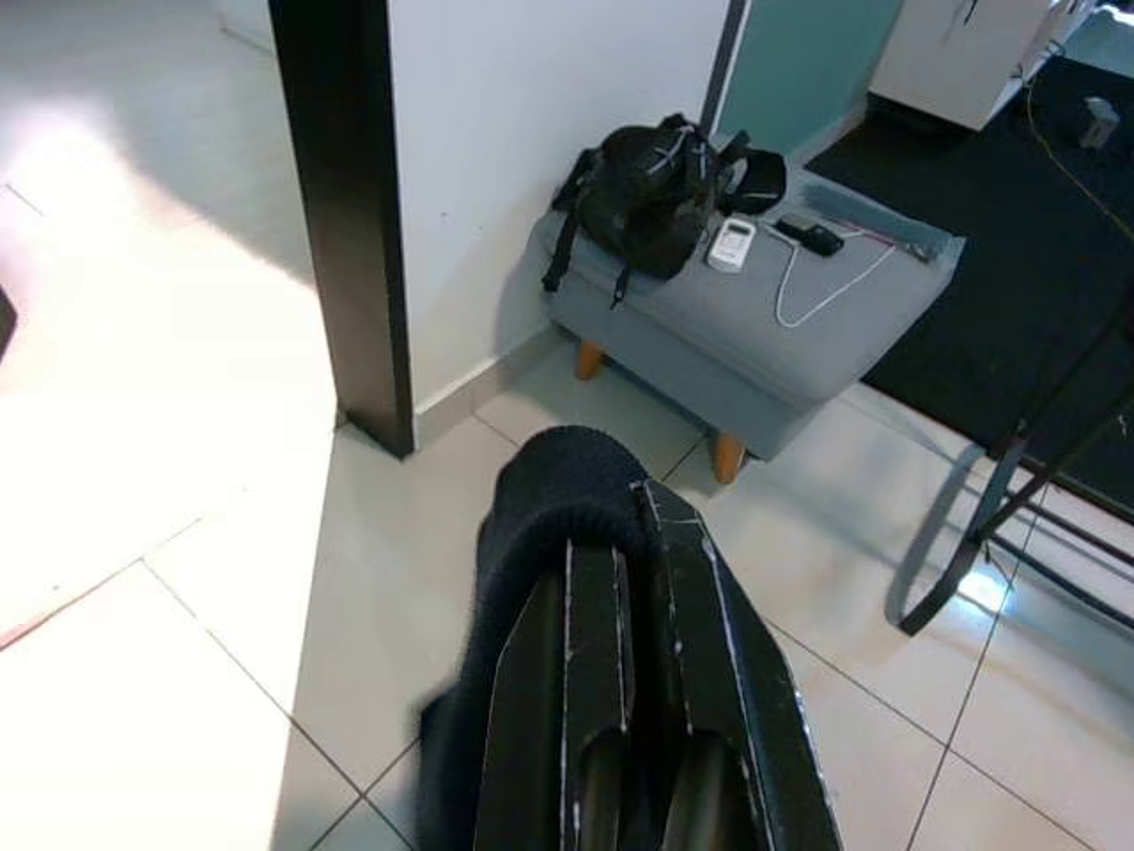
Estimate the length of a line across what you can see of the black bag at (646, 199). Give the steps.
Real span ≈ 20.7 cm
Opposite edges: (604, 140), (688, 257)
Span in pixels = √((688 - 604)² + (257 - 140)²) = 144 px
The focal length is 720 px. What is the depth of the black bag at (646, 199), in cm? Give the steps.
Depth = focal length × real span / span in pixels = 720 × 20.7 / 144 = 103.5 cm
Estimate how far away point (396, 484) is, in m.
1.104
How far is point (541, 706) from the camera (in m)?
0.067
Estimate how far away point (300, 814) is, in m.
0.819
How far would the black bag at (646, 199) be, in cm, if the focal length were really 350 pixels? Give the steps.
Depth = focal length × real span / span in pixels = 350 × 20.7 / 144 = 50.3 cm
